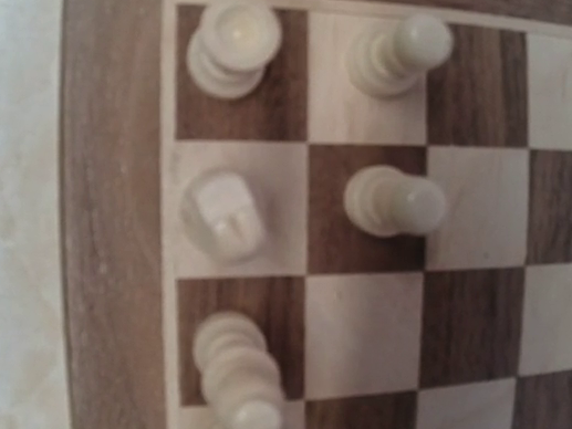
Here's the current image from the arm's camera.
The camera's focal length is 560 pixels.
- depth at the point at (363, 104): 130 millimetres
- the point at (424, 169) depth value: 135 millimetres
- the point at (27, 209) depth from viewpoint: 139 millimetres
- estimated 3D distance, the point at (363, 104) to the point at (32, 191): 87 millimetres
- camera depth of the point at (32, 191): 139 millimetres
